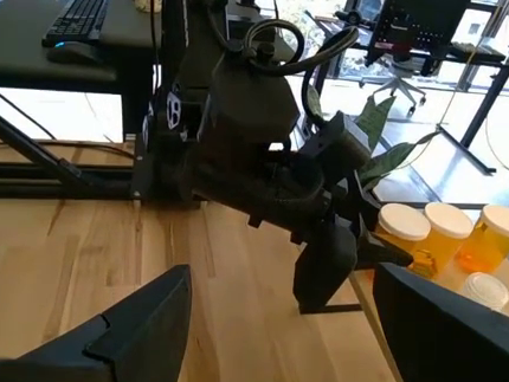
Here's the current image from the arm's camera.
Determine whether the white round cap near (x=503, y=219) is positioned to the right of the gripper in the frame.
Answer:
yep
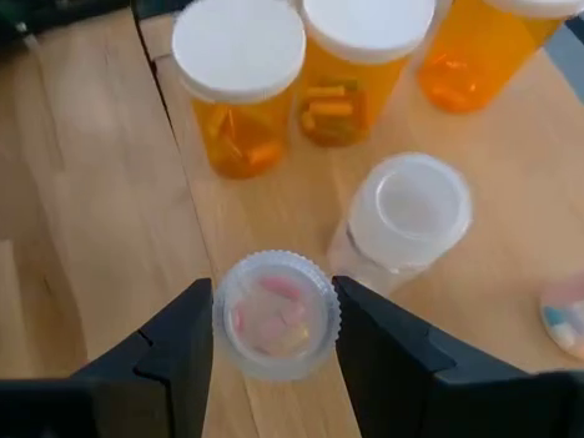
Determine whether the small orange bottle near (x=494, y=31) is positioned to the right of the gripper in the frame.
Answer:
yep
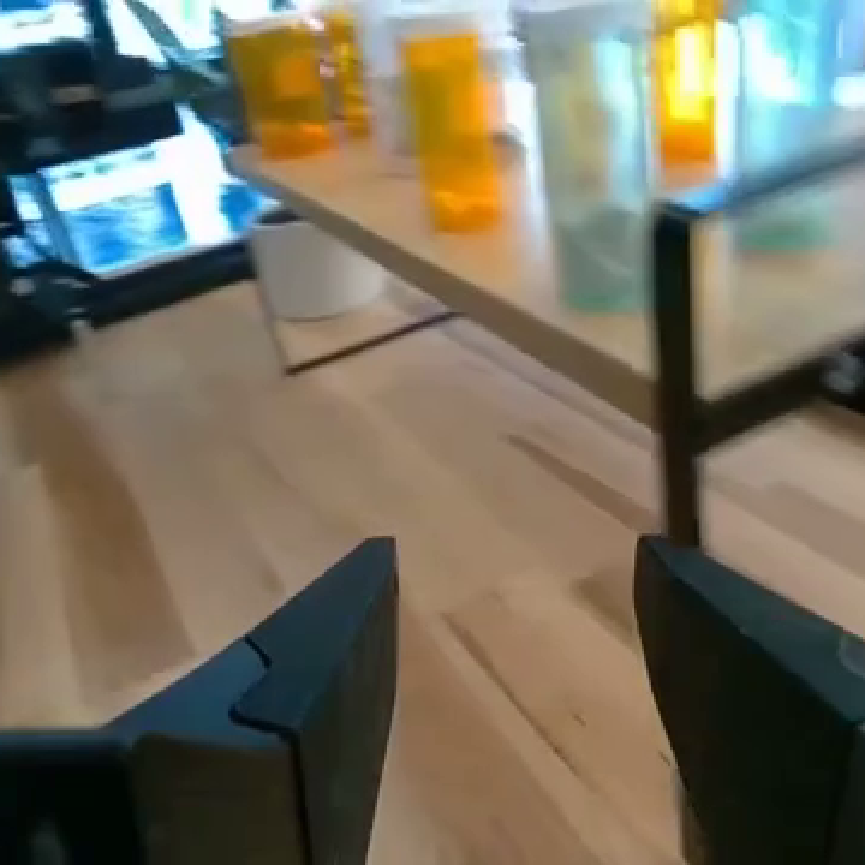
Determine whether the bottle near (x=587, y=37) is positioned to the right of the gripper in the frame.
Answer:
yep
